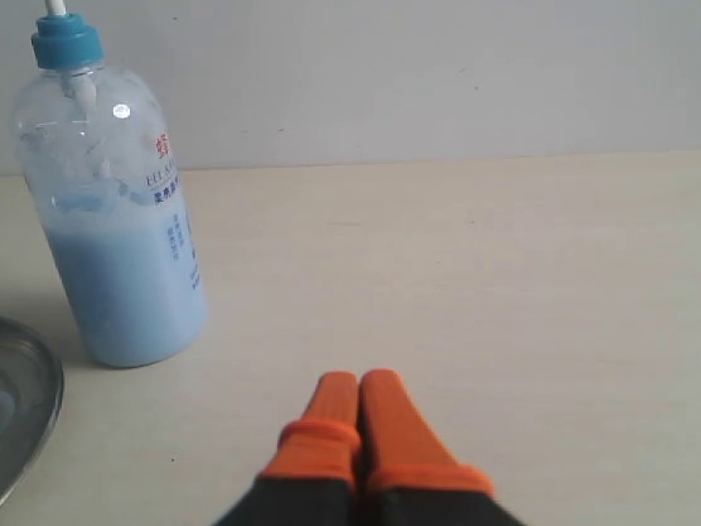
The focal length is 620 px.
**Question:** Who's farther from the camera here, the point at (x=327, y=399) or the point at (x=309, y=356)?
**Answer:** the point at (x=309, y=356)

**Question:** i need the depth for the point at (x=454, y=483)
**Answer:** 79 millimeters

**Question:** Now find how far the point at (x=454, y=483) is from the point at (x=309, y=356).
**Answer:** 357 millimeters

**Question:** So is the point at (x=378, y=292) further from the camera than 1000 millimeters, would you say? Write 1 for yes and 0 for no.
**Answer:** 0

